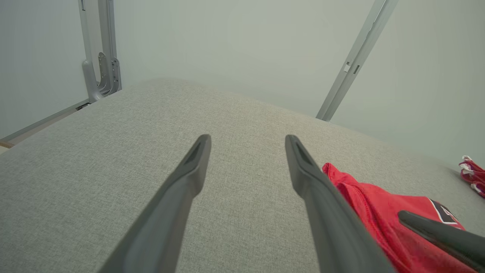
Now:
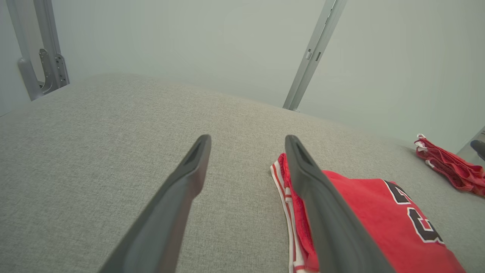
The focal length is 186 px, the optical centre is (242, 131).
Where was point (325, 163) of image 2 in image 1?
[366, 177]
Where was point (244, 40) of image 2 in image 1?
[284, 52]
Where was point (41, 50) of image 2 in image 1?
[100, 53]
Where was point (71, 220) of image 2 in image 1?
[147, 202]
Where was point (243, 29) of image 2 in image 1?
[283, 41]
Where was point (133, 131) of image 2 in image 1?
[190, 131]
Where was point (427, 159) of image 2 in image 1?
[473, 183]
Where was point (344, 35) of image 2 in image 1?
[386, 49]
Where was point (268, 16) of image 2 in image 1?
[309, 29]
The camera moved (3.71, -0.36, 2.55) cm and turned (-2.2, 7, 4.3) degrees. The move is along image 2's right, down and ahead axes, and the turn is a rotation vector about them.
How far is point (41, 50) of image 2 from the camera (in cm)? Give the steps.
Match in image 1: (100, 53)
Lens distortion: too large to triangulate
Depth by eye ≈ 62.2 cm
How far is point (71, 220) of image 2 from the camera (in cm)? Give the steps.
Match in image 1: (147, 202)
Lens distortion: too large to triangulate
Depth by eye ≈ 16.2 cm
